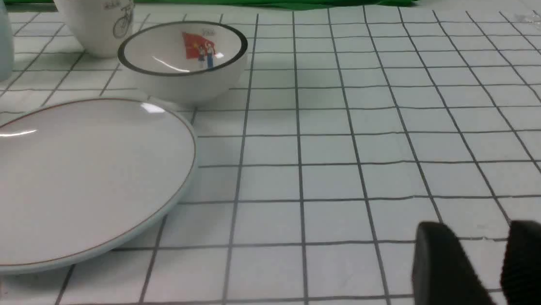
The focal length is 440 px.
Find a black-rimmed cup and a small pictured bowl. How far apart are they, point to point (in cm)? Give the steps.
Black-rimmed cup: at (94, 13), depth ~ 46.3 cm
Small pictured bowl: at (184, 62), depth ~ 45.0 cm
Offset in the image plane ~ 11.1 cm
Depth offset = 46.3 - 45.0 = 1.3 cm
Distance = sqrt(offset in the image plane**2 + depth offset**2) = sqrt(11.1**2 + 1.3**2) = 11.2 cm
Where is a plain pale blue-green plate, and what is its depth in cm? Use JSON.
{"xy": [87, 174], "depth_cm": 34.0}
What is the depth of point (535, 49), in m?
0.56
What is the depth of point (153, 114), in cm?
38.8
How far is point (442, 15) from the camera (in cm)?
63.7
